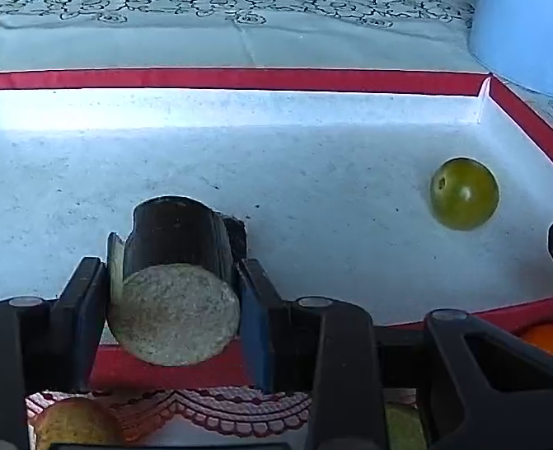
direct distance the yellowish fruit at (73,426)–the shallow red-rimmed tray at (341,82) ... 0.255 metres
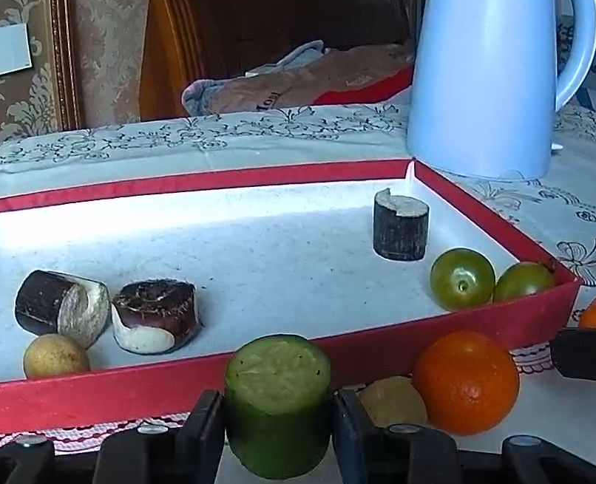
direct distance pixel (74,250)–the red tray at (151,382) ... 0.172 metres
